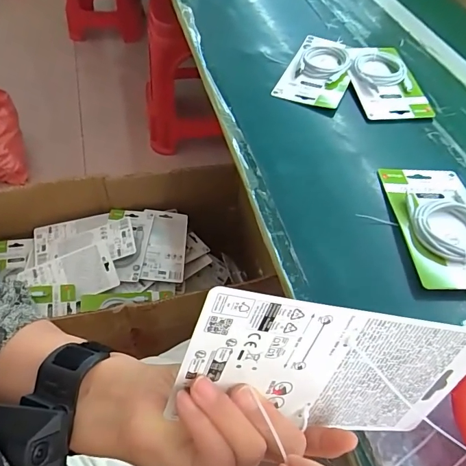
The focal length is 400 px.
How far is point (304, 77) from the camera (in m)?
0.61
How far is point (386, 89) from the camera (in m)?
0.60
